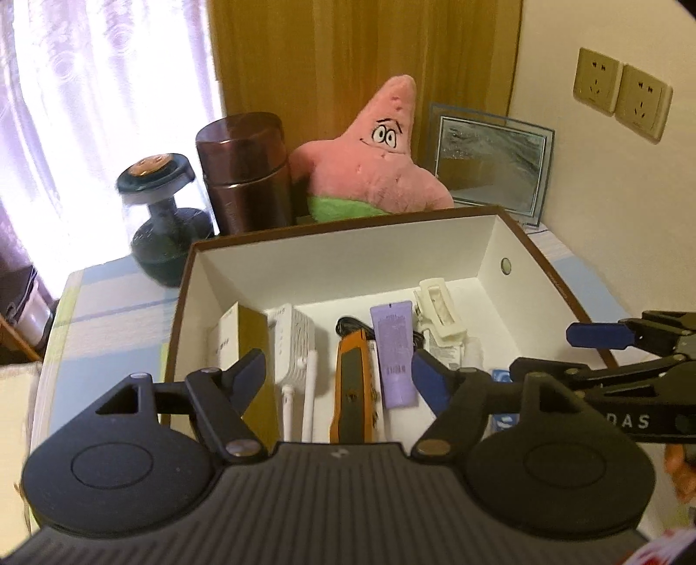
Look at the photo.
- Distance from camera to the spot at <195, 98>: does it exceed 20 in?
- yes
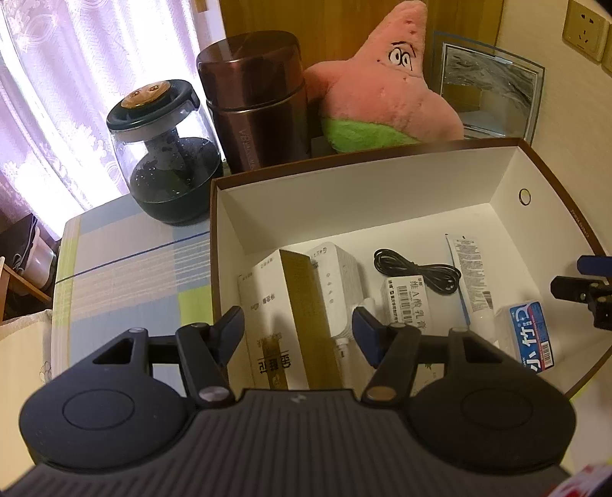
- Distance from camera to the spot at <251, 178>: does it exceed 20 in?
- no
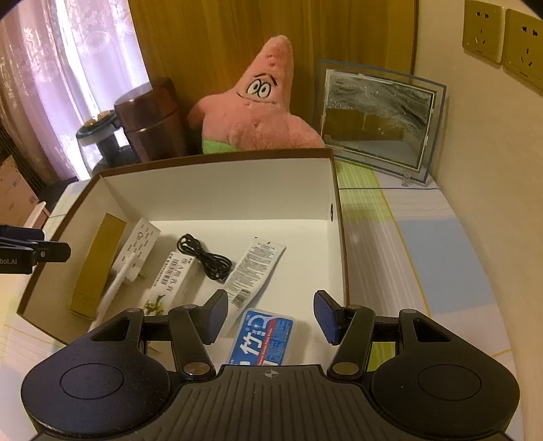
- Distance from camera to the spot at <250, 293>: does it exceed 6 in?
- yes
